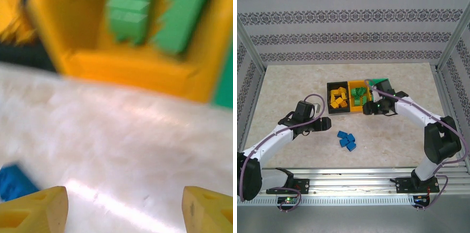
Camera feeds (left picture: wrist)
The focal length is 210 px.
left/right distance from the fingertips to the blue brick @ 10,181
Round it. Answer in a sentence. Compared with the fingertips, the blue brick @ 10,181 sits off to the side by 12 centimeters to the left.
Work out how the tool tip must move in its own frame to touch the orange bin @ 134,68. Round it. Answer in a sentence. For the tool tip to get to the orange bin @ 134,68, move it 1 centimeter to the right, 4 centimeters up and 8 centimeters forward.
How far ahead of the fingertips, along the gripper's axis, is the blue brick @ 10,181? Round it. Answer in a sentence. The approach-axis offset between the TCP and the blue brick @ 10,181 is 10 centimeters.
